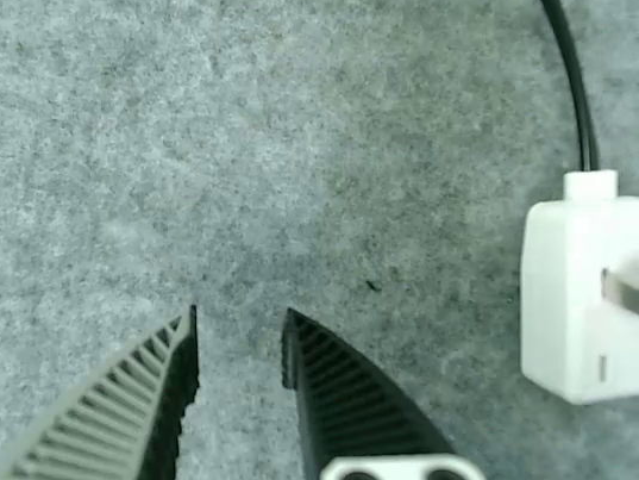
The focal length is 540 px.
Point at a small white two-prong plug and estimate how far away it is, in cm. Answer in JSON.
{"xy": [580, 269], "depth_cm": 12.7}
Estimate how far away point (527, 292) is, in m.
0.140
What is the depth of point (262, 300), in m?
0.149
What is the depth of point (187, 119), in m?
0.151
